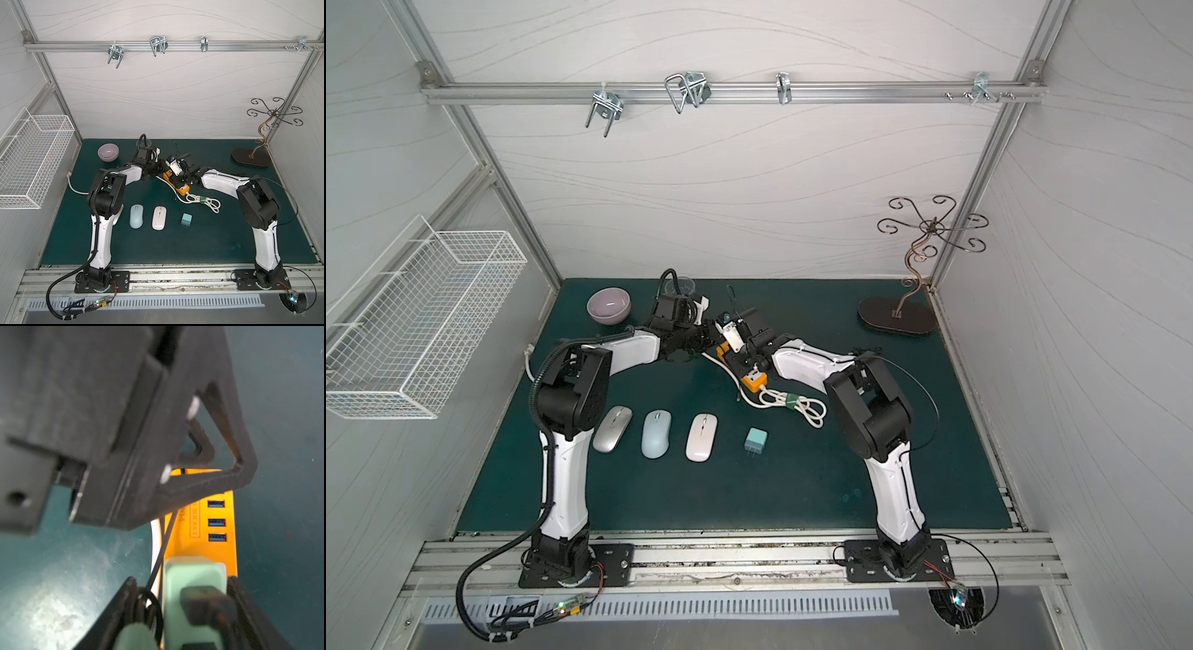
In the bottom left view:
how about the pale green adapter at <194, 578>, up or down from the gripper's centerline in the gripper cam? Up from the camera's view.
